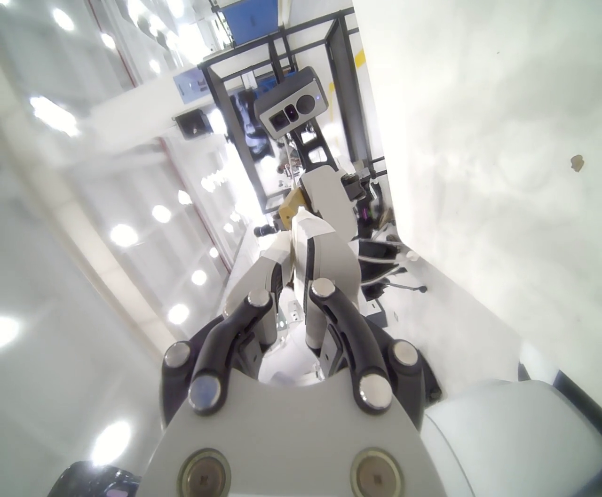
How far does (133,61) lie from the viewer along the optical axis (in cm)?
379.2

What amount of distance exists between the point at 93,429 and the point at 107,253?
2250mm

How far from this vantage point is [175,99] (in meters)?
3.51

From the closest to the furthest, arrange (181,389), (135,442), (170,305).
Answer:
(181,389) → (135,442) → (170,305)

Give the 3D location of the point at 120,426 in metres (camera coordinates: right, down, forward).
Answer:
(-2.388, 2.537, 2.819)

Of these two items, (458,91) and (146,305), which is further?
(146,305)

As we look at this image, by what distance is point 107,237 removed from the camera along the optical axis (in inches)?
131.67

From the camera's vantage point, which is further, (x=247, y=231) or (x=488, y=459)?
(x=247, y=231)

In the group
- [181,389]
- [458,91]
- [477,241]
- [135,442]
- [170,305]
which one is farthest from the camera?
[170,305]

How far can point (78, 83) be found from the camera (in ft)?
10.34

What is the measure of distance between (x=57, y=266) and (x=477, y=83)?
410.0cm

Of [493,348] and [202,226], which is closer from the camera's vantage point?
[493,348]

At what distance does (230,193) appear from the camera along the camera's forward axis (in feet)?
19.14

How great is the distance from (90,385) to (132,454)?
1.18m

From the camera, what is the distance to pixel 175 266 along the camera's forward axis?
4396 mm

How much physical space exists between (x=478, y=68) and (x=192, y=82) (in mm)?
4389

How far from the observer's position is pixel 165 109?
3525 millimetres

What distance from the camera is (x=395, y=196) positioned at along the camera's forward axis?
0.59 metres

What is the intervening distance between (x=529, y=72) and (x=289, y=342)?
56.6 cm

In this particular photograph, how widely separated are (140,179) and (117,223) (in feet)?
3.35

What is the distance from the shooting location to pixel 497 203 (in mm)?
275

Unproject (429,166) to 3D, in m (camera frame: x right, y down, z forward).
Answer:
(0.240, -0.130, 0.398)

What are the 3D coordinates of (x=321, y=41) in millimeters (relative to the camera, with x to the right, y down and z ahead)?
(150, -1146, 1252)
